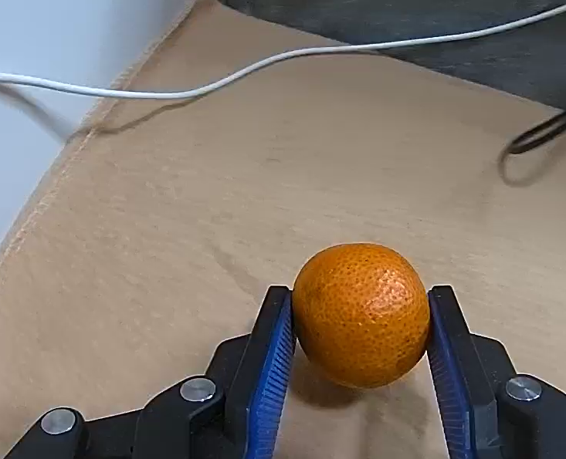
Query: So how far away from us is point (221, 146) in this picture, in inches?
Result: The camera is 7.4 in from point (221, 146).
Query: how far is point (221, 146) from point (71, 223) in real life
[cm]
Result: Roughly 6.7 cm.
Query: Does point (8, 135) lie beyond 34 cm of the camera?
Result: No
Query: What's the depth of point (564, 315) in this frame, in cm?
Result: Around 14.9 cm.
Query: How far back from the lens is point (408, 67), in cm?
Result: It's 23.3 cm away.
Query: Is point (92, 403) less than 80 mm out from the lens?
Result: No
